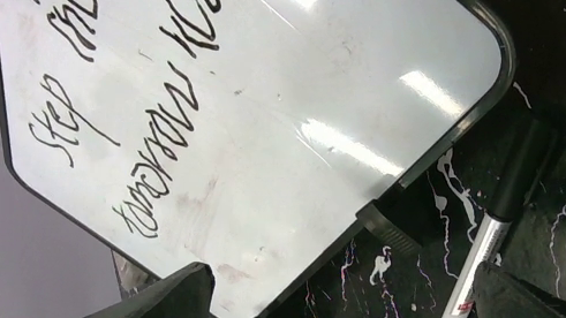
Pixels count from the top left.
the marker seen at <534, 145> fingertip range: 8 centimeters.
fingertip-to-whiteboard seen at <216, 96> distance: 11 centimeters.
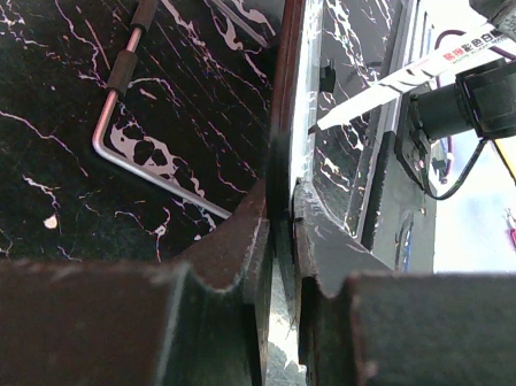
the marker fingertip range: 9 centimeters.
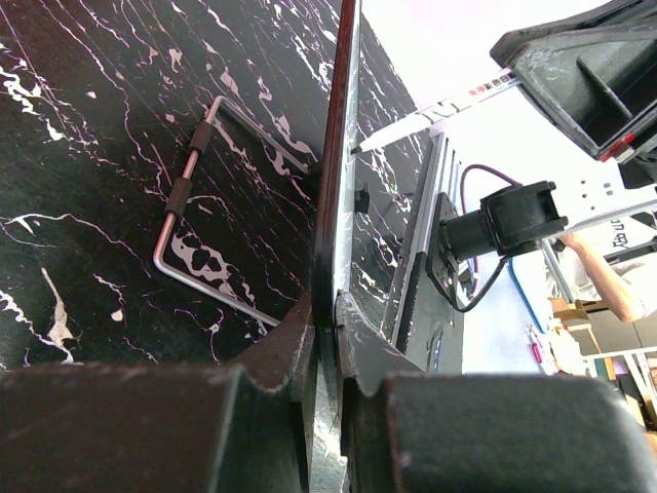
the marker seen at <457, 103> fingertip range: 13 centimeters.
